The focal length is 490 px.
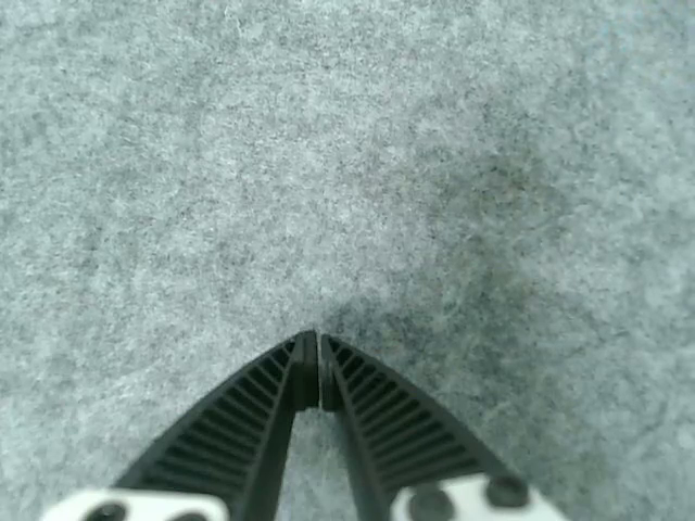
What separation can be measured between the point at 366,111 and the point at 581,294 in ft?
0.297

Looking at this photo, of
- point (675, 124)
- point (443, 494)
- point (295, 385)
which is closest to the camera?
point (443, 494)

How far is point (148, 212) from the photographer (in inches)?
5.98

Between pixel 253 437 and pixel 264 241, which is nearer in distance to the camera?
pixel 253 437

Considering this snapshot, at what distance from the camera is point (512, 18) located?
6.39 inches

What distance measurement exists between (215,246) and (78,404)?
62mm

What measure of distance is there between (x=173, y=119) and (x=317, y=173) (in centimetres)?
4.7

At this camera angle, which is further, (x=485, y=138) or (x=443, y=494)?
(x=485, y=138)

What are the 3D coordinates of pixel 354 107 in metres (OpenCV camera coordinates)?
(0.005, -0.047, 0.157)

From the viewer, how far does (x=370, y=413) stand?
0.098 meters

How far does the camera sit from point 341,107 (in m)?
0.157

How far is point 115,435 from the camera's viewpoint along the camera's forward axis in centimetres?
15.0

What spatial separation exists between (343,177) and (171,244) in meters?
0.057

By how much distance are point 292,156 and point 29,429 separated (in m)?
0.114

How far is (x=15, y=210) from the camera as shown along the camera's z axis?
0.149 metres

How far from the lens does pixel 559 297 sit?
159 mm

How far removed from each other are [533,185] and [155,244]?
12.1 centimetres

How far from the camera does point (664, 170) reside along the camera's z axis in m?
0.163

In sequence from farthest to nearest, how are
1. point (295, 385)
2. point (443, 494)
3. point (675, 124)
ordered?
1. point (675, 124)
2. point (295, 385)
3. point (443, 494)

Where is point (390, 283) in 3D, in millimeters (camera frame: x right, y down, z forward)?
(16, 9, 156)

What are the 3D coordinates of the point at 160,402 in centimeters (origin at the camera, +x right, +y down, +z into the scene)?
(-5.4, 4.5, 15.1)

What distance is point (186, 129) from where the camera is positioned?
0.505ft
